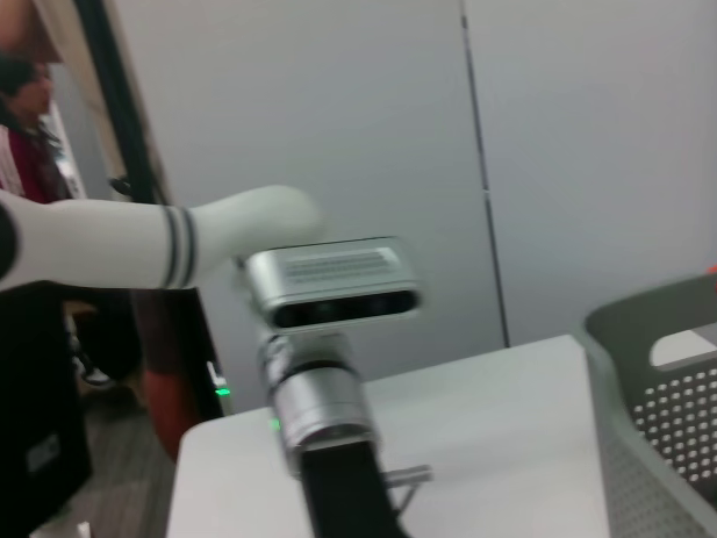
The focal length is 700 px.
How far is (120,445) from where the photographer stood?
255.4 cm

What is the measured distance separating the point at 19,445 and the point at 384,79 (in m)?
0.623

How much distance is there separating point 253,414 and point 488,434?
0.278m

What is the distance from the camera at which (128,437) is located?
2.596 m

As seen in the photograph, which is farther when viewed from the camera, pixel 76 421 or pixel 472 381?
pixel 76 421

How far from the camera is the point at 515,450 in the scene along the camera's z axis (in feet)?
2.138

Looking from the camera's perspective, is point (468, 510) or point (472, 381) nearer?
point (468, 510)

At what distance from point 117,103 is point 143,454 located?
1.669 metres

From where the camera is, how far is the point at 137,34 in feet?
2.663

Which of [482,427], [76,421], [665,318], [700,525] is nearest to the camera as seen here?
[700,525]

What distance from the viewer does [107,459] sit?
8.124 ft

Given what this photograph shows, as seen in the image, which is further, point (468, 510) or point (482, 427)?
point (482, 427)

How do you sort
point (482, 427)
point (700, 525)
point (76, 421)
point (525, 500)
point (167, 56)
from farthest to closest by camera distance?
point (76, 421) > point (167, 56) > point (482, 427) > point (525, 500) > point (700, 525)

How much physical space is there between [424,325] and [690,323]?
1.663ft

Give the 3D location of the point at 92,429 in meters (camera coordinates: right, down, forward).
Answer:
(-1.011, 0.610, 2.711)

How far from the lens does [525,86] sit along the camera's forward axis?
865 millimetres

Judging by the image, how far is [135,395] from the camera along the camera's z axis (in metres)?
2.862

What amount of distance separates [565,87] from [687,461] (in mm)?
500

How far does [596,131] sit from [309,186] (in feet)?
1.201

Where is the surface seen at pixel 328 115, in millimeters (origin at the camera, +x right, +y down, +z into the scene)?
(-37, -187, 862)

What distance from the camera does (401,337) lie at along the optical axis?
3.210 feet

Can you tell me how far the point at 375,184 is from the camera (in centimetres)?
90.0

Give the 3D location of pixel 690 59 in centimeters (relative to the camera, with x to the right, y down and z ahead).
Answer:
(39.5, -24.9, 84.2)
